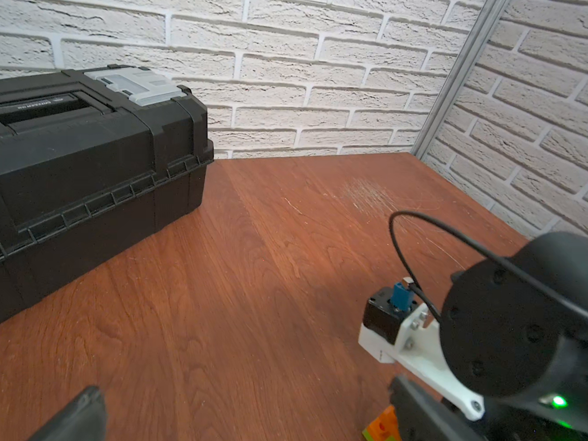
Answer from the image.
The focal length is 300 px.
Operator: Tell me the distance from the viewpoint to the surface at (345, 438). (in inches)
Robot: 12.4 inches
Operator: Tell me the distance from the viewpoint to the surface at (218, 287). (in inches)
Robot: 15.9 inches
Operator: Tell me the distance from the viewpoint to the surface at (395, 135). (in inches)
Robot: 35.1 inches
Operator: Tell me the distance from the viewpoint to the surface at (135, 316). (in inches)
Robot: 13.4 inches
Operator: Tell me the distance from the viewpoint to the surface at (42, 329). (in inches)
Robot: 11.7 inches
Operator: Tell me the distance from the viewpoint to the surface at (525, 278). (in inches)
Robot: 5.7 inches
